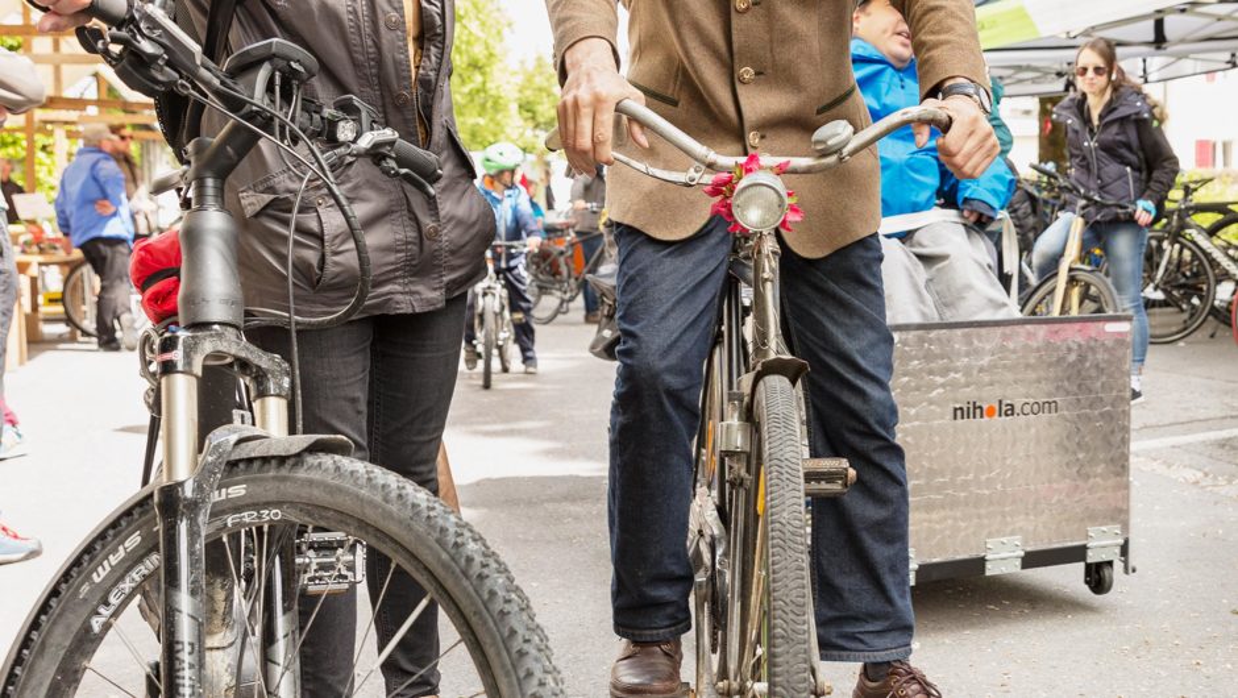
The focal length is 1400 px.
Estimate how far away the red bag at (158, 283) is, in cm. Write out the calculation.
Opposite edges: (155, 235), (155, 325)
Actual size ≈ 16.9 cm
Apparent size = 325 - 235 = 90 px
Distance from the camera = focal length × actual size / apparent size = 1400 × 16.9 / 90 = 262.9 cm
